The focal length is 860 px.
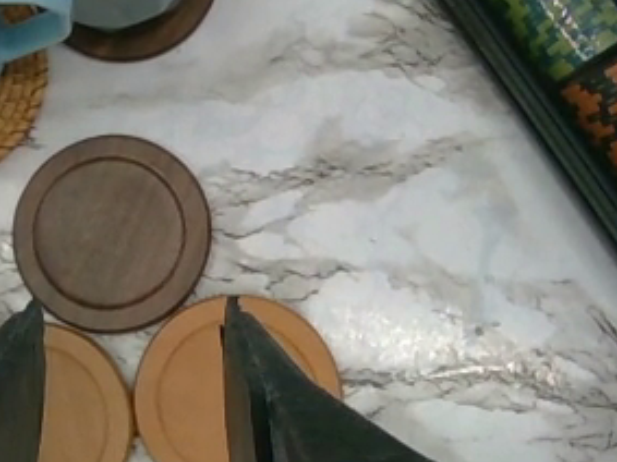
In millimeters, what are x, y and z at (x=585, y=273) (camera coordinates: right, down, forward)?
(119, 18, 398)

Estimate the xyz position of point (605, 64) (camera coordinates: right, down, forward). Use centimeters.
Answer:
(11.6, -6.7, 36.3)

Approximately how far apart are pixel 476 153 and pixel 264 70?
0.336 ft

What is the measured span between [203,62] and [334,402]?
1.024 feet

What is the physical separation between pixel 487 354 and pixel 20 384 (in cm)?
29.5

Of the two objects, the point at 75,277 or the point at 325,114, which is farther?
the point at 325,114

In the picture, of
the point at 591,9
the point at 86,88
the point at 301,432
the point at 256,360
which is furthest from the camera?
the point at 86,88

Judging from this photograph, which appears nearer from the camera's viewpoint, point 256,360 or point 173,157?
point 256,360

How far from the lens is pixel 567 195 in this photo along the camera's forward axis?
1.320 ft

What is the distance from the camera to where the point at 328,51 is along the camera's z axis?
403 mm

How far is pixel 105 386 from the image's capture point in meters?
0.366

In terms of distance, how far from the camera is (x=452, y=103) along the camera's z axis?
1.325 ft

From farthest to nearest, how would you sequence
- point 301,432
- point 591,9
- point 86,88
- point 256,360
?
point 86,88 > point 591,9 > point 256,360 > point 301,432

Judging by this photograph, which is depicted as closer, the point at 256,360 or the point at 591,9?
the point at 256,360

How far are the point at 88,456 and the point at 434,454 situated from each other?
0.149 meters

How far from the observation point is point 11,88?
381 millimetres

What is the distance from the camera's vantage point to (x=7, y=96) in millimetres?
380

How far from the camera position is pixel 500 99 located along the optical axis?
1.331ft

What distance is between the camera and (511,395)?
0.388 m

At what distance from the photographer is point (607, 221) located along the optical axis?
0.376m

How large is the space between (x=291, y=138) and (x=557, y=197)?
12.0 cm

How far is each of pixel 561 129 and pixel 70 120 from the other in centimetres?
21.4

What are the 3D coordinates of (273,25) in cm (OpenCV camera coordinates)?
(-1.7, -9.6, 40.2)
